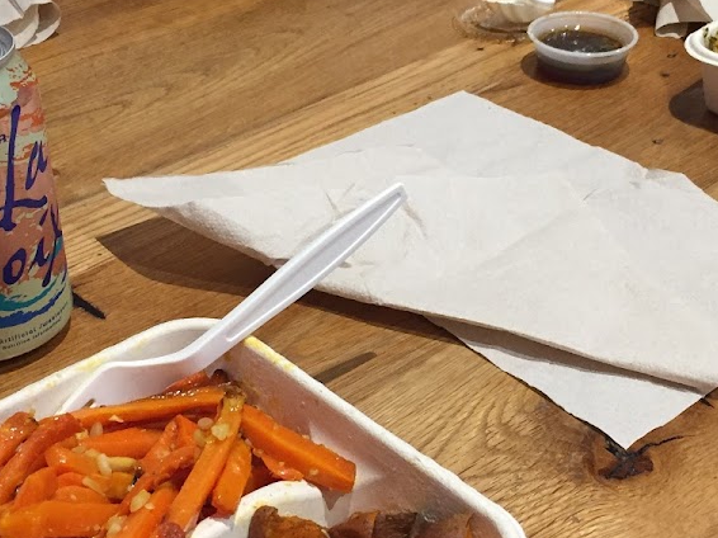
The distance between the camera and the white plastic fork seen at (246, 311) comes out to 55.7 centimeters.
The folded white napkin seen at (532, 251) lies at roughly 64.3 centimeters from the camera.
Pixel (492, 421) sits 58.0 centimeters from the camera.
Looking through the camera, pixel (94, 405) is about 54.7 centimeters away.
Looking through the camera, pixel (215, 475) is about 51.9 centimeters away.
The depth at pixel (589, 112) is 78.3 centimeters.
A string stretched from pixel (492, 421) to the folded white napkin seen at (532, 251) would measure 8.9 centimeters.
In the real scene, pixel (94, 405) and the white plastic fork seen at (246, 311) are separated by 5.9 centimeters, point to point.
